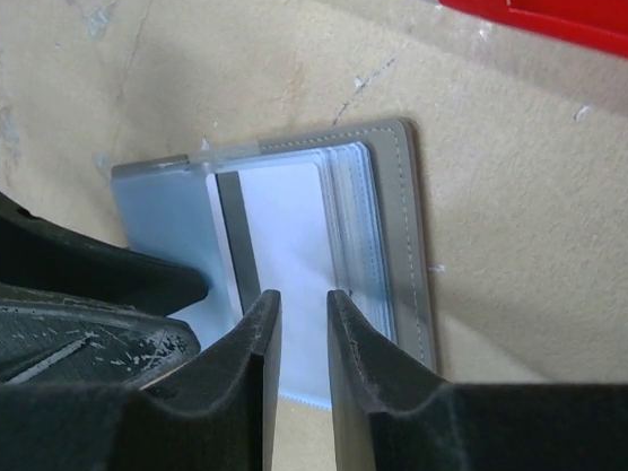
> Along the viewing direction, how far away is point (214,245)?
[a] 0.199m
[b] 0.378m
a
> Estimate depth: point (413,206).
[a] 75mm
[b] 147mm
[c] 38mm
b
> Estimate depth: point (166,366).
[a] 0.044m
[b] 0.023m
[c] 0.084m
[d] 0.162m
d
